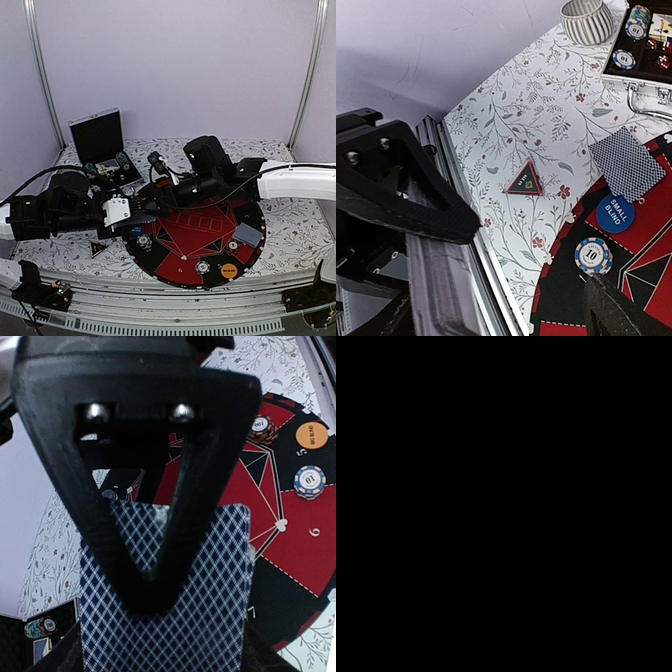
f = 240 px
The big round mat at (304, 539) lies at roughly 25 cm from the camera.
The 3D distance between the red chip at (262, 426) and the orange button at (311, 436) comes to 7 cm.
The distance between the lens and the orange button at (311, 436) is 29 cm.
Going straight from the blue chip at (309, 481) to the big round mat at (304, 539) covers 7 cm.
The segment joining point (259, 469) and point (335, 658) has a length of 26 cm.
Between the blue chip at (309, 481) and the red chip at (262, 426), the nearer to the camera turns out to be the blue chip.
